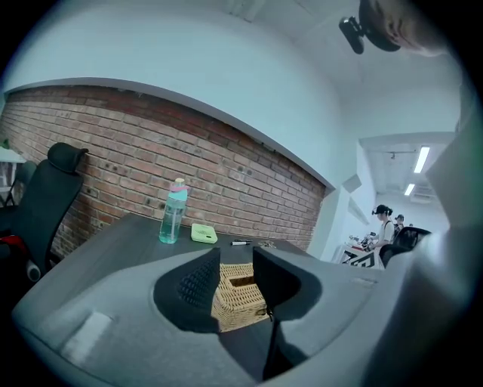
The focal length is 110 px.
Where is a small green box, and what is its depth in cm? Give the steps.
Pixel: (201, 233)
Edge pixels: (190, 231), (217, 235)
Size in the image = √((217 − 190)² + (235 − 231)²) = 27 px
Actual size ≈ 13.8 cm
Distance from the camera = focal length × actual size / size in the image = 110 × 13.8 / 27 = 56.2 cm
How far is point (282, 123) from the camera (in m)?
0.69
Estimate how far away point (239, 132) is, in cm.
71.4
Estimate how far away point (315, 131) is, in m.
0.85
